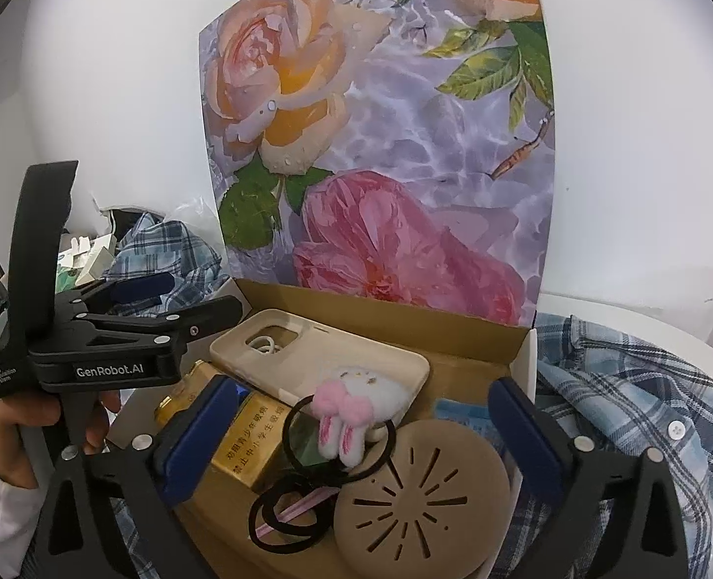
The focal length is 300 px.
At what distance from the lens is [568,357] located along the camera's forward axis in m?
0.161

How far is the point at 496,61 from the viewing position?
106 mm

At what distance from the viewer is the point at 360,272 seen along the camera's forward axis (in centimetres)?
21.5

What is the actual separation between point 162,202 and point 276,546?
0.532 metres

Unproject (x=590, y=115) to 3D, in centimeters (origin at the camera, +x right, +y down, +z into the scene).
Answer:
(15.4, -11.7, 13.0)

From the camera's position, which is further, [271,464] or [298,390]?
[298,390]

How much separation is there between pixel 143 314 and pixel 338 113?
1.065 ft

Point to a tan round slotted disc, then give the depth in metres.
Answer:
(421, 499), 0.098 metres

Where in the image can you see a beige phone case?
(332,361)

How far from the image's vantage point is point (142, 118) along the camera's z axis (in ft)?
1.091

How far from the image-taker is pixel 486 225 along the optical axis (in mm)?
151

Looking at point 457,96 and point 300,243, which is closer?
point 457,96

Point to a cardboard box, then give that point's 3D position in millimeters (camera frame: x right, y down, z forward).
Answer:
(522,357), at (91, 37, 146)

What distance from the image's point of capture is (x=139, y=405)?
0.172 metres

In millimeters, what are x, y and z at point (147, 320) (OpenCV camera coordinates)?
(-102, 15, 121)

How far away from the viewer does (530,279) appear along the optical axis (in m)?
0.148

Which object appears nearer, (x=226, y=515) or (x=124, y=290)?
(x=226, y=515)

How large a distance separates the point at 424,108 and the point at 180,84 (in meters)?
0.322

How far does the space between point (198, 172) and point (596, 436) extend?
1.567 ft

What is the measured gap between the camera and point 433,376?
0.182 m
